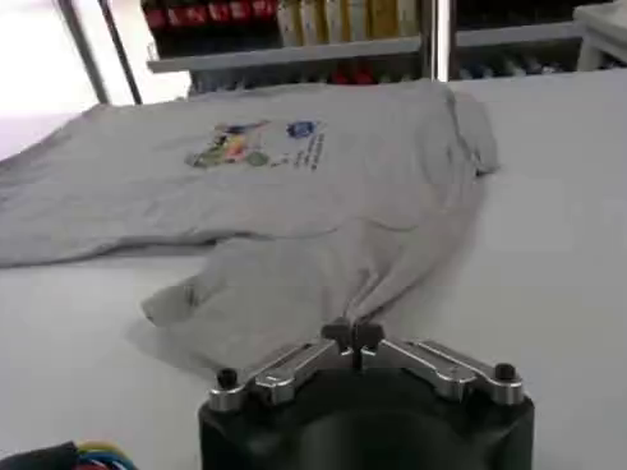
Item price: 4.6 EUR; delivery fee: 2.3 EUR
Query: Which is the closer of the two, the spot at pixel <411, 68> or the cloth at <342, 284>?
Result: The cloth at <342, 284>, I think.
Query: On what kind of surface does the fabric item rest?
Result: It rests on a plain white surface, which resembles a tabletop.
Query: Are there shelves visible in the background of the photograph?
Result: Yes, there are.
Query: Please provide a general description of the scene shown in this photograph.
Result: A light grey garment with a colourful printed design lies partly spread out on a white surface, with part of it bunched towards the camera. A black gripper with metal linkages is visible at the bottom edge, and a few coloured wires appear in the lower left corner. Shelves holding rows of bottles or similar containers stand in the background.
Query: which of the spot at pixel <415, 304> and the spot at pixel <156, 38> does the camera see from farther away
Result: I think the spot at pixel <156, 38>.
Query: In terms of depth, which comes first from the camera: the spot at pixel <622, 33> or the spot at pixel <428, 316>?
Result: The spot at pixel <428, 316> sits closer.
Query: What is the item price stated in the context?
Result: 4.6 EUR
